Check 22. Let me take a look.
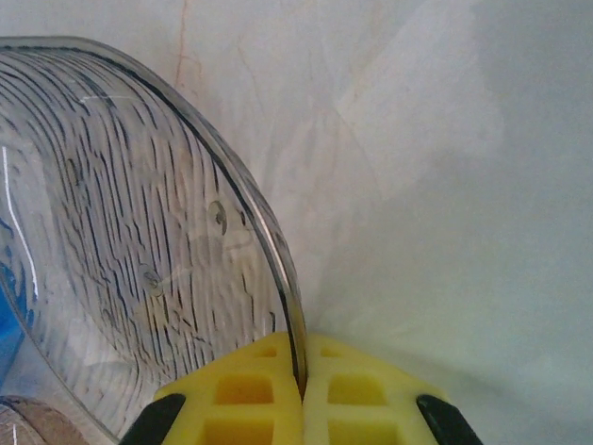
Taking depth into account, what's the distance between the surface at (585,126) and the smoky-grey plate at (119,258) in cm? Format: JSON {"value_cm": 13.1}
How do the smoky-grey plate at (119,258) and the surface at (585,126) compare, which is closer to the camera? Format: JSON {"value": "surface at (585,126)"}
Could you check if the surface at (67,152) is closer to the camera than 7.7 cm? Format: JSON {"value": false}
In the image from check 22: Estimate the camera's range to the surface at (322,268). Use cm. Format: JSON {"value_cm": 8.6}
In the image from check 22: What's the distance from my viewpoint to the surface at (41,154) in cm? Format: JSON {"value_cm": 13.1}
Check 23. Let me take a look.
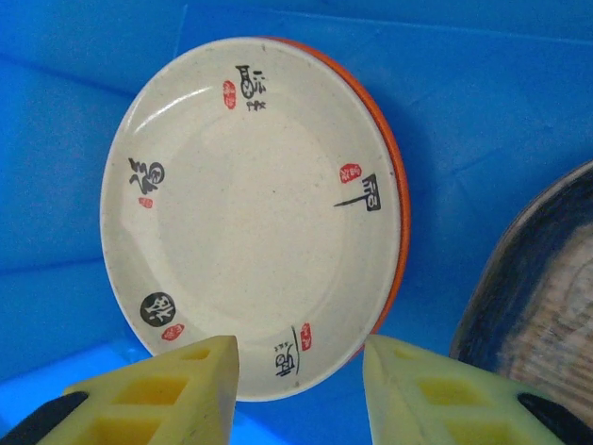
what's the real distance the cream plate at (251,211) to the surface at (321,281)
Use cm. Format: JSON {"value_cm": 4.6}
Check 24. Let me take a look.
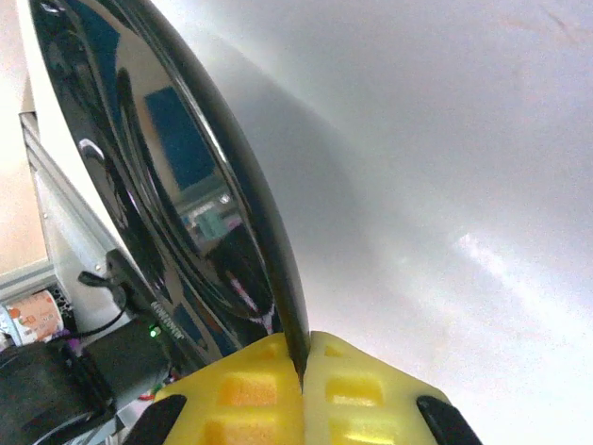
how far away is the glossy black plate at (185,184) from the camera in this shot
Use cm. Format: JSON {"value_cm": 13.8}
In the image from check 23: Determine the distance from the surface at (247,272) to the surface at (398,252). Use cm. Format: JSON {"value_cm": 7.6}
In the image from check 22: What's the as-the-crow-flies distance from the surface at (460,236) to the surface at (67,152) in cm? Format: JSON {"value_cm": 12.3}
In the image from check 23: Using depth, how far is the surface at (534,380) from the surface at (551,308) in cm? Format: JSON {"value_cm": 2.5}
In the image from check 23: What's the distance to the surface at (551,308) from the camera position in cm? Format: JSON {"value_cm": 11.7}
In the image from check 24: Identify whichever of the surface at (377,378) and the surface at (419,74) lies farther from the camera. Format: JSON {"value": "surface at (419,74)"}
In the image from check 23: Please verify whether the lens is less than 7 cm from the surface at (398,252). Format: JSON {"value": false}
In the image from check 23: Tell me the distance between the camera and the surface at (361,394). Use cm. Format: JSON {"value_cm": 17.3}
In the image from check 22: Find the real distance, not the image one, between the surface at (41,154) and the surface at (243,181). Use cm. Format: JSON {"value_cm": 9.2}
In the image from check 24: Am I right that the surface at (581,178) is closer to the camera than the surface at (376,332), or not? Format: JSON {"value": true}
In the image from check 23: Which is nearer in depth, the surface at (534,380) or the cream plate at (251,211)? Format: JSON {"value": "surface at (534,380)"}
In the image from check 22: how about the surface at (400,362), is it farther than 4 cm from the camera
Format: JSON {"value": true}
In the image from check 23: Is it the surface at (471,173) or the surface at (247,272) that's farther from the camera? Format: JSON {"value": "surface at (247,272)"}
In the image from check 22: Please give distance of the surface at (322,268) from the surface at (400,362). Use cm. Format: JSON {"value_cm": 2.8}
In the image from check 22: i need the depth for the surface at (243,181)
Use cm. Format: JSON {"value_cm": 8.6}
